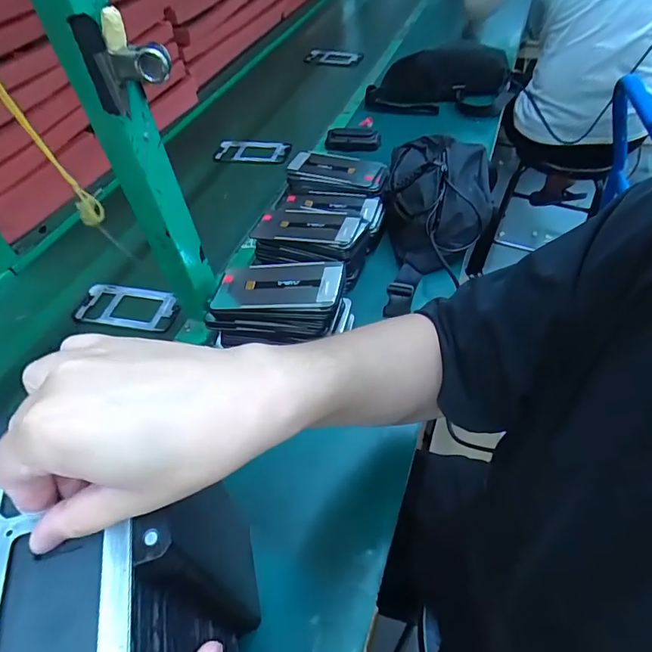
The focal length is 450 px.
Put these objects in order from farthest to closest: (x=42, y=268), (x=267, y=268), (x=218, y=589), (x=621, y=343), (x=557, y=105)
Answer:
1. (x=557, y=105)
2. (x=42, y=268)
3. (x=267, y=268)
4. (x=218, y=589)
5. (x=621, y=343)

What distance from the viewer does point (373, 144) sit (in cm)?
91.0

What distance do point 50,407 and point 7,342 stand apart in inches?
23.24

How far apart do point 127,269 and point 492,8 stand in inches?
50.69

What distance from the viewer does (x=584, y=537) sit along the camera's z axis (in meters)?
0.262

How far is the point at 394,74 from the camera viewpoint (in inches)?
40.61

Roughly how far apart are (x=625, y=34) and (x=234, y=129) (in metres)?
1.009

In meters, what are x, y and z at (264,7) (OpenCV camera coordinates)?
(-0.205, -1.061, 1.492)

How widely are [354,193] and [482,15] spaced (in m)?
0.969

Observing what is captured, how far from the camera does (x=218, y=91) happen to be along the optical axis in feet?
3.690

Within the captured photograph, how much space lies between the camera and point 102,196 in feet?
2.278

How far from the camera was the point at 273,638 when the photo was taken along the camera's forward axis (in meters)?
0.385

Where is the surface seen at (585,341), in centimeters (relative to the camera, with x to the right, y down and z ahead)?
(15.6, 0.9, 26.8)

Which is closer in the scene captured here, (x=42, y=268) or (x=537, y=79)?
(x=42, y=268)

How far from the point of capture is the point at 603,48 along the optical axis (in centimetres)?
112.0

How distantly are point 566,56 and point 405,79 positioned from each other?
51.4 centimetres

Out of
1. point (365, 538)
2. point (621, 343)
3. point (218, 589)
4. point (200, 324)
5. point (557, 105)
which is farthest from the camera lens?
point (557, 105)

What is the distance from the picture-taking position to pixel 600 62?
1.142 m

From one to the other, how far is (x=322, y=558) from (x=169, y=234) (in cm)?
37.4

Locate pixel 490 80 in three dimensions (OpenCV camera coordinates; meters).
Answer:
(0.374, -0.557, 1.017)

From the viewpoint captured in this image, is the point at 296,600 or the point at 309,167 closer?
the point at 296,600

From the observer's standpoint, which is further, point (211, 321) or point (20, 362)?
point (20, 362)

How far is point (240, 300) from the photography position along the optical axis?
52.7 centimetres
